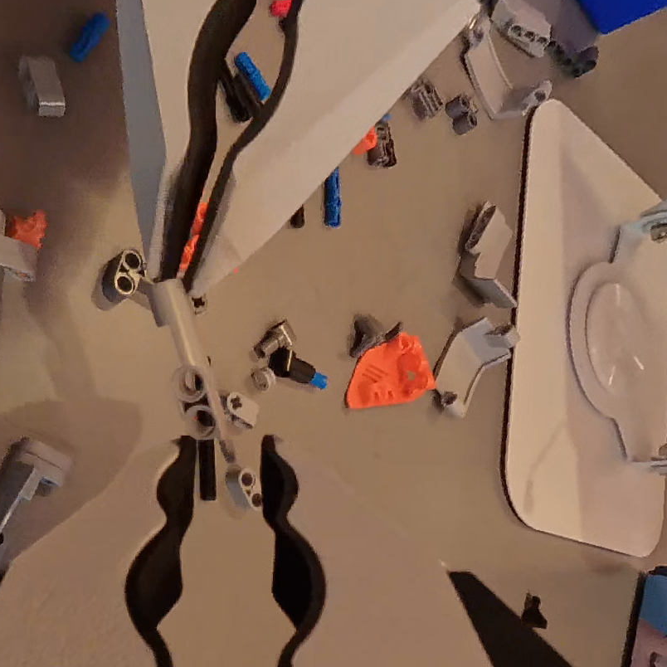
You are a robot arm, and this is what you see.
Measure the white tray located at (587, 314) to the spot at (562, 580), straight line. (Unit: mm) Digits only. 141
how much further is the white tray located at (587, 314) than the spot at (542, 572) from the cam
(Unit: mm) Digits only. 54
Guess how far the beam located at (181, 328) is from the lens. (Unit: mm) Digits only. 136
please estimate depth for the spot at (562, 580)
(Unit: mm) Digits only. 350
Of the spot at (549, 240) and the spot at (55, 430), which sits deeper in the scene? spot at (549, 240)
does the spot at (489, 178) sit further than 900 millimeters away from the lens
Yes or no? No.
